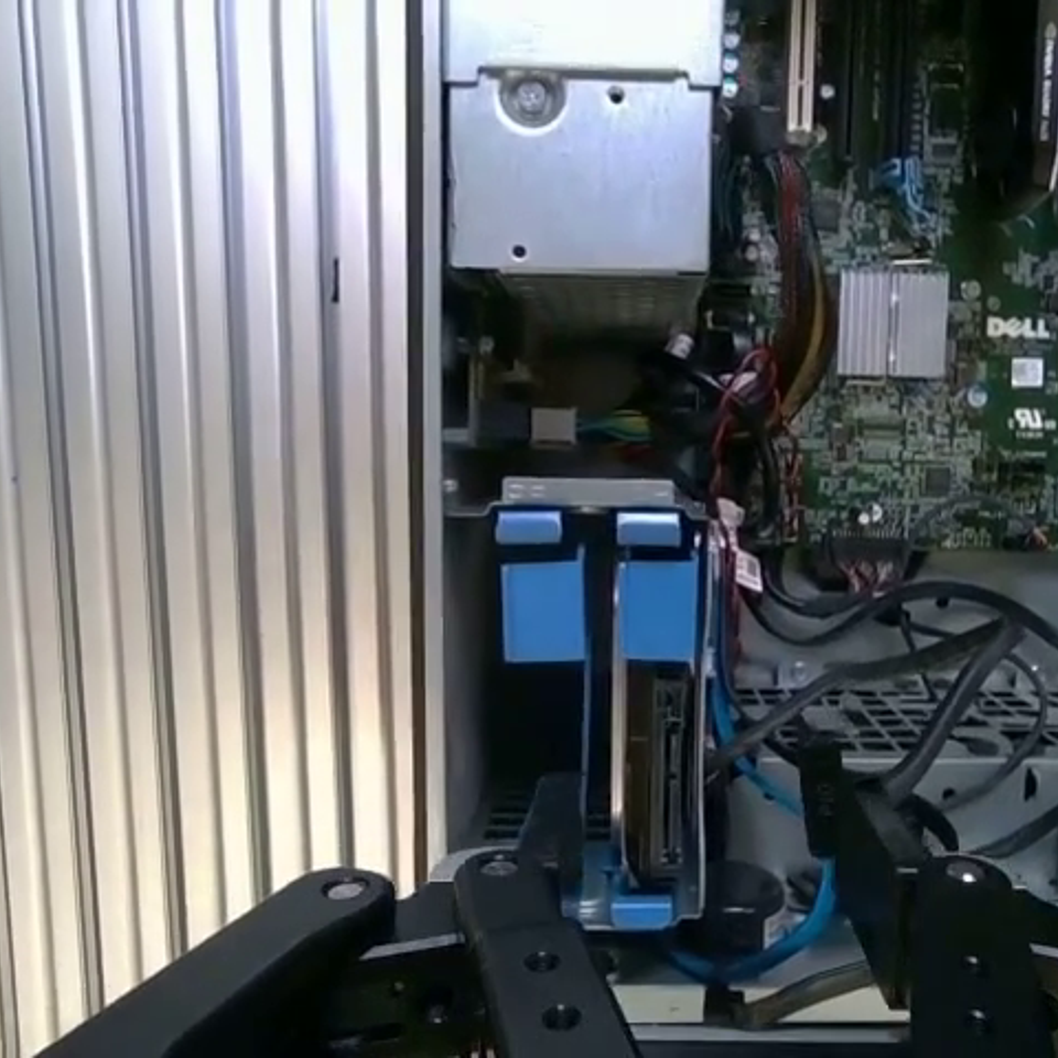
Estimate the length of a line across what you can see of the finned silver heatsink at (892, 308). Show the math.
Real size ≈ 4.2 cm
Edge pixels: (892, 270), (892, 378)
Apparent size = 378 − 270 = 108 px
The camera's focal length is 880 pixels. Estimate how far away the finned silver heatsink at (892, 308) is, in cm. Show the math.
Depth = focal length × real size / apparent size = 880 × 4.2 / 108 = 34.2 cm
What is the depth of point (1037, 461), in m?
0.360
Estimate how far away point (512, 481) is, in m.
0.224
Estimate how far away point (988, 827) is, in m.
0.292
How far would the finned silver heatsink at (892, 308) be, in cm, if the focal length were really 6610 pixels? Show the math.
Depth = focal length × real size / apparent size = 6610 × 4.2 / 108 = 257.1 cm
